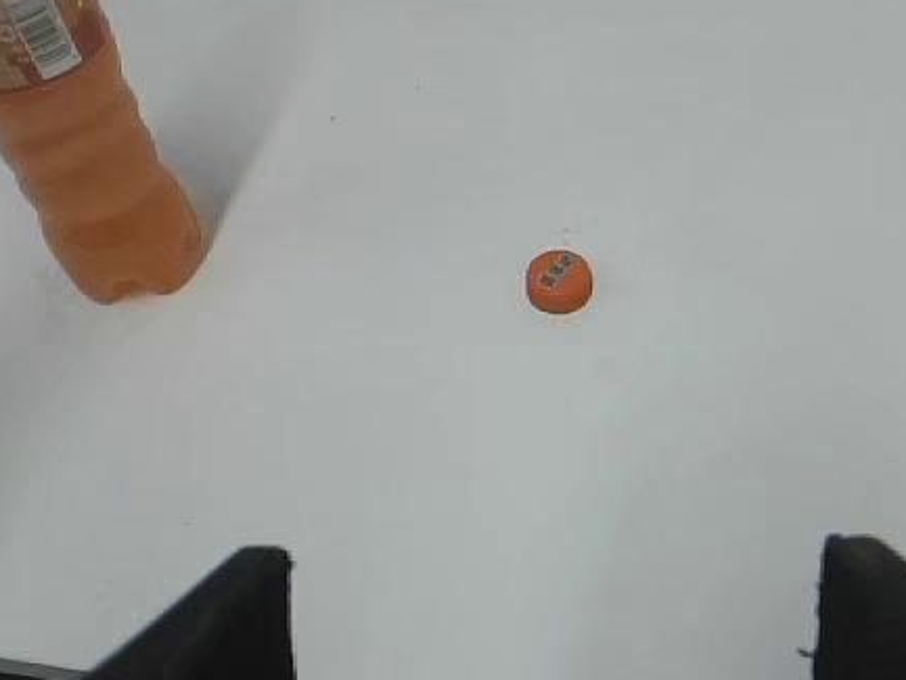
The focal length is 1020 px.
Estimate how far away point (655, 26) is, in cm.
56.9
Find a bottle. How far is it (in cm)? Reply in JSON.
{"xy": [9, 15], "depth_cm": 35.6}
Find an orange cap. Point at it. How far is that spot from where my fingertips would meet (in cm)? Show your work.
Where the fingertips would meet: at (560, 622), depth ≈ 12.1 cm
Orange cap: at (557, 277), depth ≈ 44.7 cm
Ahead = object depth - fingertip depth = 44.7 - 12.1 = 32.6 cm
Right of the fingertips ≈ -0.4 cm
Down from the fingertips ≈ -8.2 cm
Total distance = √(ahead² + right² + down²) = √(32.6² + (-0.4)² + (-8.2)²) = 33.6 cm
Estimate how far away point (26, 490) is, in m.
0.408
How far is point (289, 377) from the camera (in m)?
0.437
